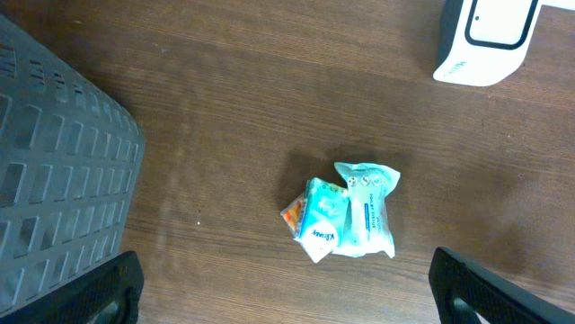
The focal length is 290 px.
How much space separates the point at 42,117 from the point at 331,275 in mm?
341

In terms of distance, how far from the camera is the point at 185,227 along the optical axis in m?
0.383

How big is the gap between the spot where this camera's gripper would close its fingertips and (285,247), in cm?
29.9

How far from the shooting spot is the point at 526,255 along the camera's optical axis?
15.33 inches

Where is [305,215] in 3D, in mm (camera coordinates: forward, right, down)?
(335, 20, 61)

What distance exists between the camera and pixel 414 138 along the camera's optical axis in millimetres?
399

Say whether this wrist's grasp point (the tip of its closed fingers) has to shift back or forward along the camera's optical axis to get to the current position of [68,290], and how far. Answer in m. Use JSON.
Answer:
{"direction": "back", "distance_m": 0.026}

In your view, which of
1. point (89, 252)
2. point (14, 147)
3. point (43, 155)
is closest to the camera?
point (14, 147)

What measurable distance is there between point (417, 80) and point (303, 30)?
17.5cm

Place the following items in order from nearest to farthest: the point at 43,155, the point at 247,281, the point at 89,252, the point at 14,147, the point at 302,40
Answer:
the point at 14,147, the point at 43,155, the point at 89,252, the point at 247,281, the point at 302,40

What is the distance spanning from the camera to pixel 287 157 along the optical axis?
39.3 cm

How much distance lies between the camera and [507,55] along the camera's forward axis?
0.346 meters

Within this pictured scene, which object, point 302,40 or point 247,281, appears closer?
point 247,281

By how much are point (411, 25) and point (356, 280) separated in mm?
361

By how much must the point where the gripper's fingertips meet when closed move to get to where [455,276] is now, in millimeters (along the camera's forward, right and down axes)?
(-15, 47, -2)

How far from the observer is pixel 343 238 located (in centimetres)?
34.1

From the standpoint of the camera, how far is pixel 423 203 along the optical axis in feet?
1.286

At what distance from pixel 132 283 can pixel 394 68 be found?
0.410 m

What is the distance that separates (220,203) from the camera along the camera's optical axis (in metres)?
0.386

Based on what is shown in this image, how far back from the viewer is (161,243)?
38.1cm

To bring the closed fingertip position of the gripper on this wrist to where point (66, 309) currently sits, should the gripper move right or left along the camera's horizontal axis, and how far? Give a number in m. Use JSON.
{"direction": "left", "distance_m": 0.049}

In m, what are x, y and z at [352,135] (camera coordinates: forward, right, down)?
(0.398, 0.088, -0.037)

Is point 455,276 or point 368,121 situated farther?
point 368,121

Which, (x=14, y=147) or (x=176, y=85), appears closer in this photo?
(x=14, y=147)

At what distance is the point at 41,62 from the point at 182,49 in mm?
225

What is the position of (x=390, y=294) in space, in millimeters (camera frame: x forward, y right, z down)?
(382, 135, 174)

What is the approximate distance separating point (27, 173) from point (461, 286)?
0.809 ft
